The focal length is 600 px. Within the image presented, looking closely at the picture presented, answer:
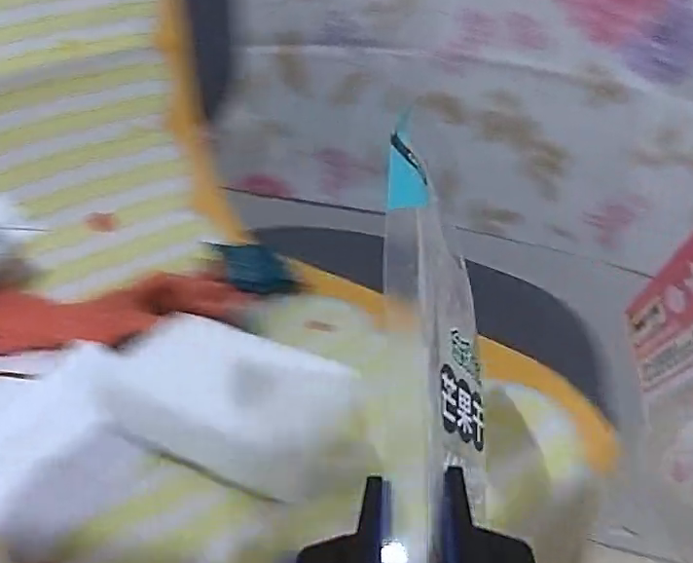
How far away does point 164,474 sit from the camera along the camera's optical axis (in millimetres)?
247

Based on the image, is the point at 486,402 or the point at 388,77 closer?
the point at 486,402

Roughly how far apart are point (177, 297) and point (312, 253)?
12.9 cm

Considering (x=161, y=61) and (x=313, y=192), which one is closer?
(x=161, y=61)

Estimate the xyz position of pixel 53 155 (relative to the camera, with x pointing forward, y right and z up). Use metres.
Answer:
(0.388, -0.210, 0.094)

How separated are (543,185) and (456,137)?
100 mm

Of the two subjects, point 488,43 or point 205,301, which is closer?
point 205,301

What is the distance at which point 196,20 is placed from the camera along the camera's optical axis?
460mm

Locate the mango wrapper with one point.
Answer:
[428, 376]

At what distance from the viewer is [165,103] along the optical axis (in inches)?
17.75

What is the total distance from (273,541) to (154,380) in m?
0.085

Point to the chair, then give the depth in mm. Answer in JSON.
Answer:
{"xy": [540, 318], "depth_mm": 355}

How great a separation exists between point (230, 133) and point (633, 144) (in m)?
0.463

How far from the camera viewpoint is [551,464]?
25.5cm

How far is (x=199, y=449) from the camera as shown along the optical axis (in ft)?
0.776

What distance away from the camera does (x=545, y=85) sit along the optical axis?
1.736 feet

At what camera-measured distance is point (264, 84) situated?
67.0cm

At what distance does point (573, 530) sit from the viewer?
0.250 metres

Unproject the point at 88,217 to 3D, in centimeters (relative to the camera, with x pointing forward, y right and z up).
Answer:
(40.9, -18.8, 5.0)
